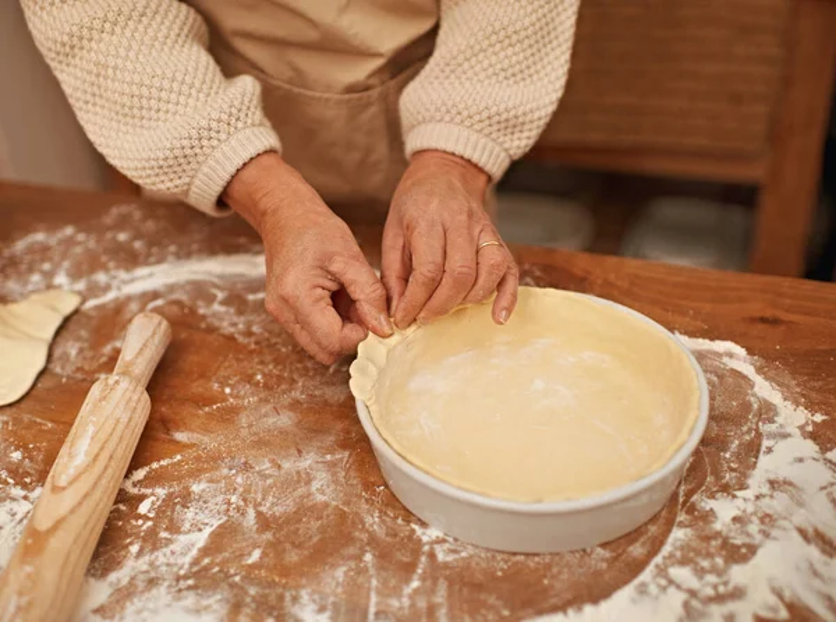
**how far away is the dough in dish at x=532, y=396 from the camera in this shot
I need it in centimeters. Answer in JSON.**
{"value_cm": 81.4}

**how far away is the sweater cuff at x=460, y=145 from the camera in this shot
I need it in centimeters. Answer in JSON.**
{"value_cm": 91.6}

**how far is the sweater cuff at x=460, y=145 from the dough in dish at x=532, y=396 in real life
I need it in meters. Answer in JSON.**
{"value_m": 0.225}

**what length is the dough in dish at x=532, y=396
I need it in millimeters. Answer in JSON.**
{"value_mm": 241}

